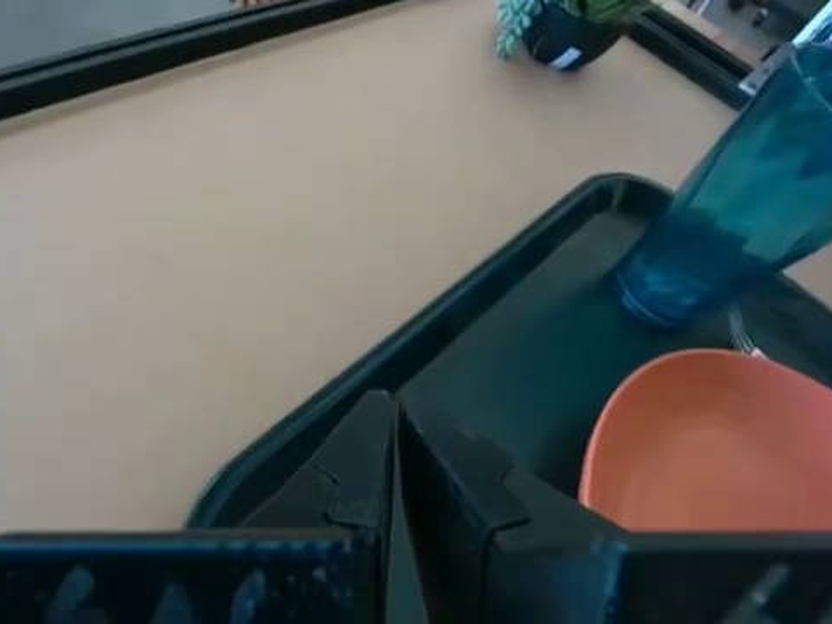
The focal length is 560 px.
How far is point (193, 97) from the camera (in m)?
0.426
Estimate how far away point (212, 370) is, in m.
0.302
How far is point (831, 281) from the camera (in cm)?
50.9
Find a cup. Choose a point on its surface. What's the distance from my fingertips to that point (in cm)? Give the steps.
Where the fingertips would meet: pixel (397, 416), depth ≈ 11.0 cm
Cup: pixel (787, 184), depth ≈ 27.9 cm
Ahead = object depth - fingertip depth = 27.9 - 11.0 = 16.9 cm
Right of the fingertips ≈ 21.2 cm
Down from the fingertips ≈ -8.6 cm
Distance = sqrt(ahead^2 + right^2 + down^2) = sqrt(16.9^2 + 21.2^2 + (-8.6)^2) = 28.4 cm
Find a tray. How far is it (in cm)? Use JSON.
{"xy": [515, 354], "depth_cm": 34.8}
